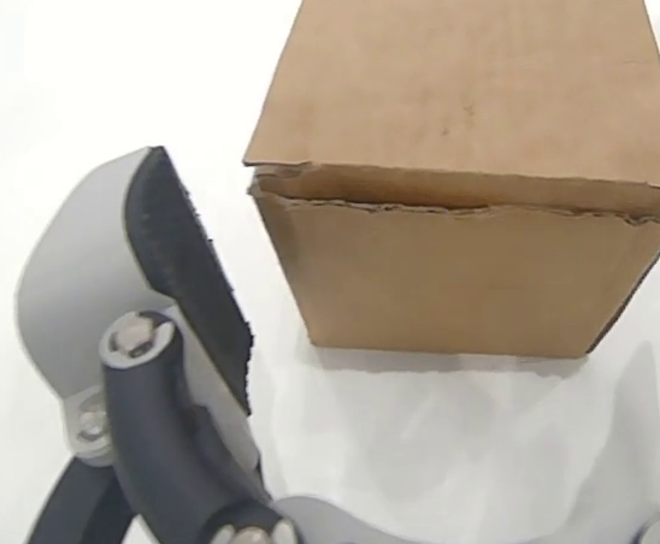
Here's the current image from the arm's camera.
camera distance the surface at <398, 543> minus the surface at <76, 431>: -1.0 in
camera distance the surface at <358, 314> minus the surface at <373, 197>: 1.9 in
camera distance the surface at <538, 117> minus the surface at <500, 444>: -2.3 in
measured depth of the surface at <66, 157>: 8.8 in
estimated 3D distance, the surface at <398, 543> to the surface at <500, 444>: 4.1 in
